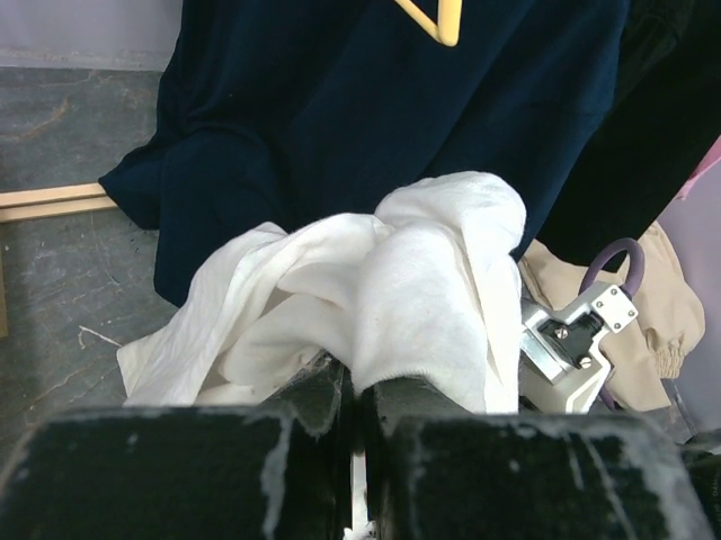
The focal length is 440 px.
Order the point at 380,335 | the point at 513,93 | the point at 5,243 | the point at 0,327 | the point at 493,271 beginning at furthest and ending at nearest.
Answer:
the point at 5,243 > the point at 0,327 > the point at 513,93 > the point at 493,271 > the point at 380,335

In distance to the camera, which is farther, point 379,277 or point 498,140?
point 498,140

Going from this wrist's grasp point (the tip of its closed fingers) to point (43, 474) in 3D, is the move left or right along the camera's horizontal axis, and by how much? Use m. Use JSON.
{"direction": "left", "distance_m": 0.021}

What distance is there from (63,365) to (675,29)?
1.878 ft

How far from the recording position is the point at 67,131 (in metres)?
0.551

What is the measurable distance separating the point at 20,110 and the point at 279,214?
0.357 m

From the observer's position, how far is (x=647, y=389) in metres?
0.577

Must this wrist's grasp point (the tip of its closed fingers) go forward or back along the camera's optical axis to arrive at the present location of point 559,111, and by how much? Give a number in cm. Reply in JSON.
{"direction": "forward", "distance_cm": 11.0}

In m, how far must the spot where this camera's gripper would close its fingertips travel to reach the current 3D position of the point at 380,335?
0.045

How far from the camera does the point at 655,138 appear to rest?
1.036 feet

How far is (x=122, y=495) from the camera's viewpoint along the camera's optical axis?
0.099 ft

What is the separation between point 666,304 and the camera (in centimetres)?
60.7

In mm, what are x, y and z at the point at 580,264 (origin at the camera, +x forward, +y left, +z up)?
(406, -198, 4)

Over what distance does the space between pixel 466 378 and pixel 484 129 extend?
0.742 ft

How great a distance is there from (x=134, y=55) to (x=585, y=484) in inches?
28.96

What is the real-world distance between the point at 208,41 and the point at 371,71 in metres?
0.234

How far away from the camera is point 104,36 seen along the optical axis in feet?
1.880

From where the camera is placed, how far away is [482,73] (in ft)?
0.847

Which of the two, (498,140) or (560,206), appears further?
(560,206)

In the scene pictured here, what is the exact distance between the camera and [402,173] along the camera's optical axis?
0.329 metres

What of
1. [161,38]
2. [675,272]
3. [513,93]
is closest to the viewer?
[513,93]

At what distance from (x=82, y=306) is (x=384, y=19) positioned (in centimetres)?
42.2

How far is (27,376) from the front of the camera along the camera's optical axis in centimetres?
43.2

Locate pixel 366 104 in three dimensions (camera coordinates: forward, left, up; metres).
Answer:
(0.347, 0.001, 0.131)

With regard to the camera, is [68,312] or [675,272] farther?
[675,272]

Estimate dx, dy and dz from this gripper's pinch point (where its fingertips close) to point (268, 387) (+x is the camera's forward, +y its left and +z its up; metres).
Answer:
(0.006, 0.032, -0.023)

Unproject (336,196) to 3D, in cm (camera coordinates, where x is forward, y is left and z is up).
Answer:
(41.1, 2.9, 6.8)
